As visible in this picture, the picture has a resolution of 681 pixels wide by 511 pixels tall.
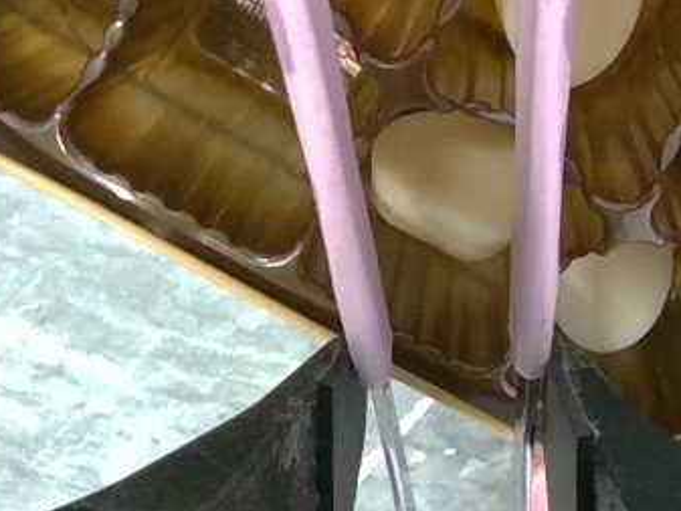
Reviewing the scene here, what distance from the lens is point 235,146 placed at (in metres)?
0.171

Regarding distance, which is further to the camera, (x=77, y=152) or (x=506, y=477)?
(x=506, y=477)

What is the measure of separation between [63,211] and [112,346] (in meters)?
0.039

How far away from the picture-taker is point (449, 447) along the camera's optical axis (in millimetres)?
238

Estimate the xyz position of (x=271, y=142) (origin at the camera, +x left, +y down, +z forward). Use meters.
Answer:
(0.013, -0.022, 0.178)

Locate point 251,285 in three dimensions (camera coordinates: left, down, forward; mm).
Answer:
(14, 5, 153)

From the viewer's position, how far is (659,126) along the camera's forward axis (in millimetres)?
140

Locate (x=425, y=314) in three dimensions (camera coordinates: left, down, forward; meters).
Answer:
(-0.016, 0.011, 0.165)

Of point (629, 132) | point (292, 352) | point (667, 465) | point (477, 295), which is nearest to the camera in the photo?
point (667, 465)

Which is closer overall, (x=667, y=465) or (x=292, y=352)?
(x=667, y=465)

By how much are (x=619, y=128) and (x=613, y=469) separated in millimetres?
83

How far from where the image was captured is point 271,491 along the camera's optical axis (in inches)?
3.62

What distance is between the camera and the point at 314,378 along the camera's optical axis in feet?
0.409

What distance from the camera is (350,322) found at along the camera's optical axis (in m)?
0.137

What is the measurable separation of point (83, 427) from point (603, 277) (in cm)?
15.2

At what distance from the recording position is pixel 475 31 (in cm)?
14.5

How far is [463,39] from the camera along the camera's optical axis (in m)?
0.145

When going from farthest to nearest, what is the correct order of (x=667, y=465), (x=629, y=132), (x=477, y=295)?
1. (x=477, y=295)
2. (x=629, y=132)
3. (x=667, y=465)

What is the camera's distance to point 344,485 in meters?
0.133

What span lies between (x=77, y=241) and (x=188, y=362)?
0.135 ft

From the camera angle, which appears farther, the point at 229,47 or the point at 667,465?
the point at 229,47
